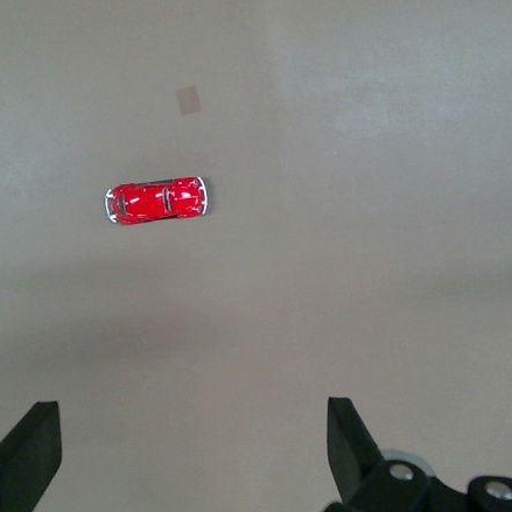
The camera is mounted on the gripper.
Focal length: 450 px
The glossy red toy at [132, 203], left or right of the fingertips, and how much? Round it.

10 cm left, more or less.

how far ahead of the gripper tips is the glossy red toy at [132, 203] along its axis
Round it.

36 cm in the pointing direction.

